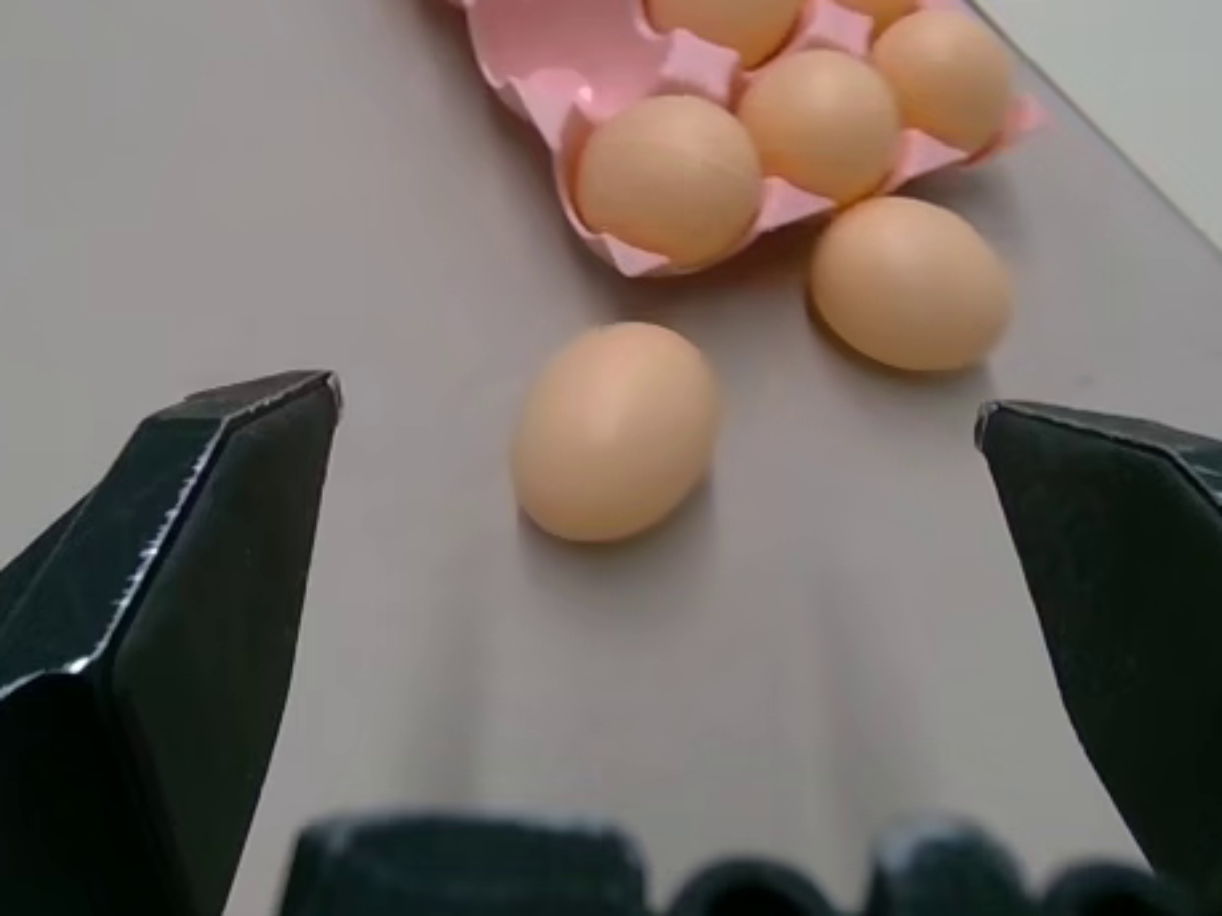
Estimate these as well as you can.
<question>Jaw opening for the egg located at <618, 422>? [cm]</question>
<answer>4.9cm.</answer>
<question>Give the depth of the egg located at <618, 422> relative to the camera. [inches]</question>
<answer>8.0in.</answer>
